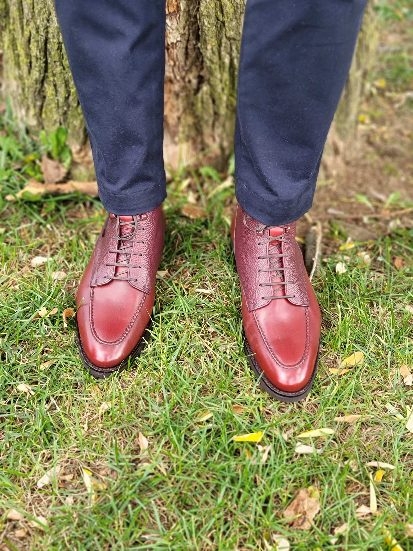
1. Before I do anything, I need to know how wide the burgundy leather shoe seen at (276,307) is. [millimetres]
101 mm
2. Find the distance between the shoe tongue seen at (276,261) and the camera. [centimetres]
87 cm
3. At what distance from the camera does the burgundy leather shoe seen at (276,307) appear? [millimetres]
844 mm
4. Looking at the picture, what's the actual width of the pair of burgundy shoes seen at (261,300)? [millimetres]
329 mm
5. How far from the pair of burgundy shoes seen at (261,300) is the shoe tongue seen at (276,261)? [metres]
0.06 m
